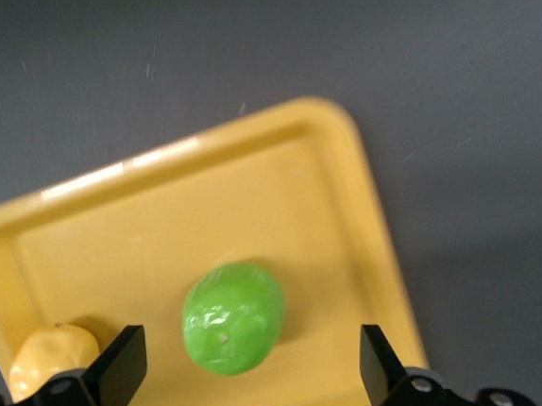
[request] Find the real distance, not the image one, between point 201,216 and point 41,39. (in centimeters) Return JSON.
[reply] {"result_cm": 19.2}
[request] Report the point-to-point distance between point 407,152 and point 87,110. (in centimeters) Return JSON.
[reply] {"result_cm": 25.7}
[request] What's the depth of point 87,110 in this frame? (in centimeters) Return JSON.
[reply] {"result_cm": 29.5}
[request] What's the distance between point 205,67 and point 431,340? (in centimeters) Return JSON.
[reply] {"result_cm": 28.5}
[request] Estimate the distance from the camera to point 7,200. (in centimeters) Return JSON.
[reply] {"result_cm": 30.8}
